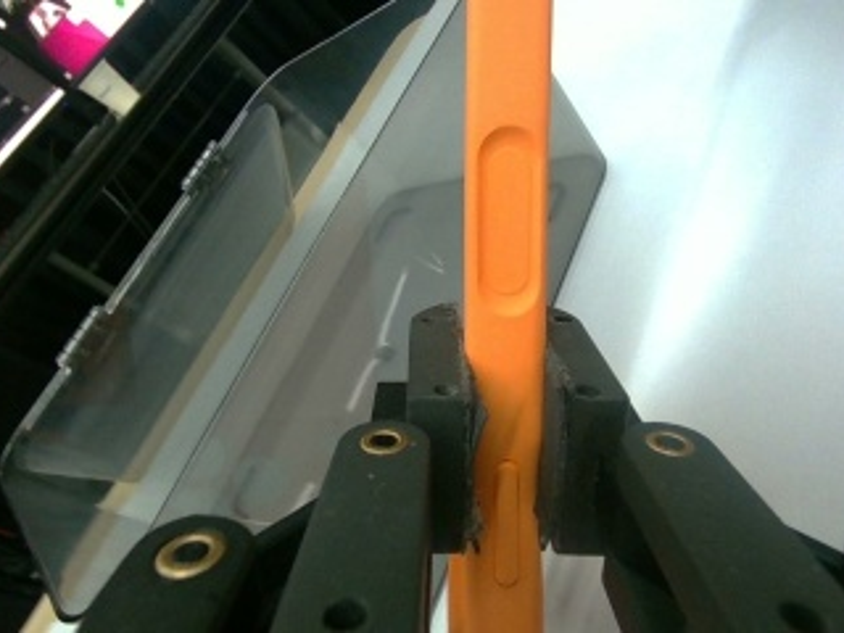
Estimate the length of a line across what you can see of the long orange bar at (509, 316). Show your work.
Real size ≈ 1.2 cm
Edges: (466, 315), (545, 317)
Apparent size = √((545 − 466)² + (317 − 315)²) = 79 px
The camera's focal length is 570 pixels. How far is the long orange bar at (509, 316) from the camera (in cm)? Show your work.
Distance from the camera = focal length × real size ÷ apparent size = 570 × 1.2 ÷ 79 = 8.7 cm
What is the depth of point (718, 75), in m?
0.24
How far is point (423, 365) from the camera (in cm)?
8.7
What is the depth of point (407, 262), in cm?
30.9
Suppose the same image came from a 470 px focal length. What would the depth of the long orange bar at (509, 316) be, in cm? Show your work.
Distance from the camera = focal length × real size ÷ apparent size = 470 × 1.2 ÷ 79 = 7.1 cm
